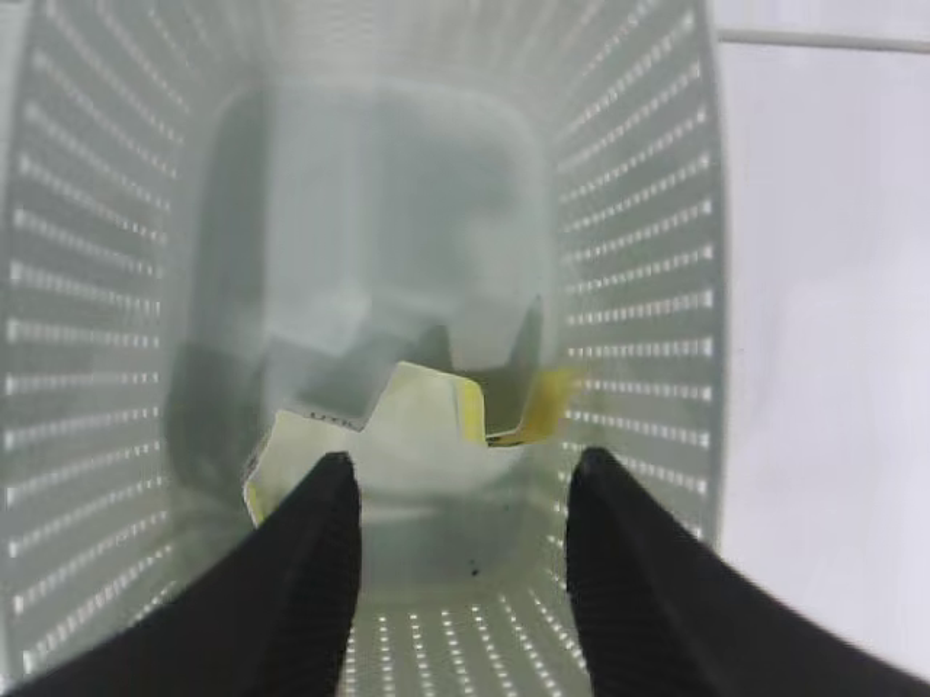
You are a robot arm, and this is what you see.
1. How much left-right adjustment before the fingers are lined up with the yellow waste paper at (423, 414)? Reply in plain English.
Looks like 0.4 inches left.
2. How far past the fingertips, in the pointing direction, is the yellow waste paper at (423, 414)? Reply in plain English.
Roughly 4.4 inches ahead of the tips.
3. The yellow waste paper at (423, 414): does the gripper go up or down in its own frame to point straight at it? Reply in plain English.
Move down.
